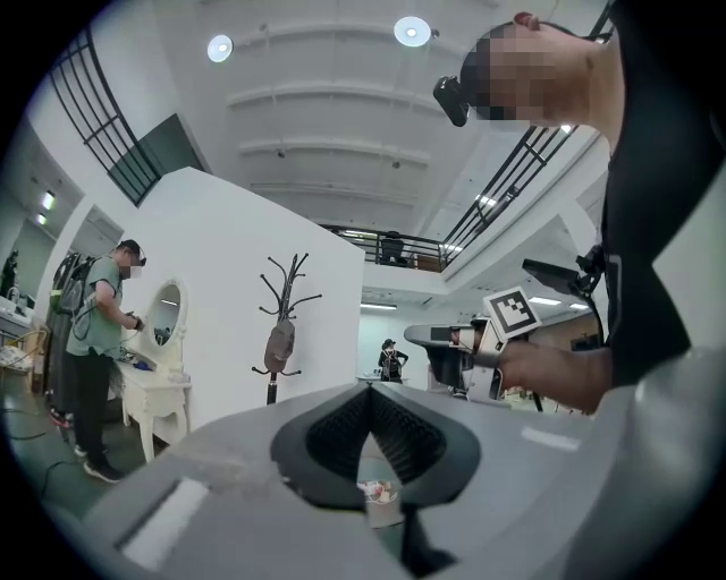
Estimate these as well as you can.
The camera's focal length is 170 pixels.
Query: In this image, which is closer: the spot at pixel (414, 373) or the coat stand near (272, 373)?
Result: The coat stand near (272, 373), it seems.
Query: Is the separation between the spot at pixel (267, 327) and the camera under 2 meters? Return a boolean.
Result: true
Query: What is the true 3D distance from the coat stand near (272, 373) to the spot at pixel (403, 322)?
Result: About 3577 millimeters apart.
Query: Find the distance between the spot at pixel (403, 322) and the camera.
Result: Approximately 4066 millimeters.
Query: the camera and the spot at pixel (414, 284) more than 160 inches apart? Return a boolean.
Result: false
